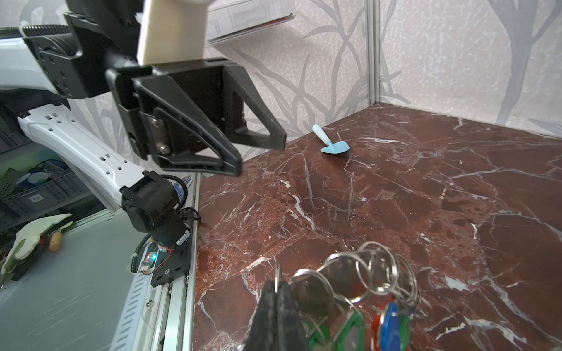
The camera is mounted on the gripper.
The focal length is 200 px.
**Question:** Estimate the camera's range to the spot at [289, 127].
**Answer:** The camera is 767 mm from the spot at [289, 127].

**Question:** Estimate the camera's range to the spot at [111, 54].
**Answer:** The camera is 201 mm from the spot at [111, 54].

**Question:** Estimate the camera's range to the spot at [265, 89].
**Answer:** The camera is 684 mm from the spot at [265, 89].

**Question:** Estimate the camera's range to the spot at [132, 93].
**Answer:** The camera is 140 mm from the spot at [132, 93].

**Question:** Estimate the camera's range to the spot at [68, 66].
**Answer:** The camera is 188 mm from the spot at [68, 66].

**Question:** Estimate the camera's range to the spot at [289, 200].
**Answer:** The camera is 449 mm from the spot at [289, 200].

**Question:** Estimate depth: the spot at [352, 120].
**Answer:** It's 684 mm away.

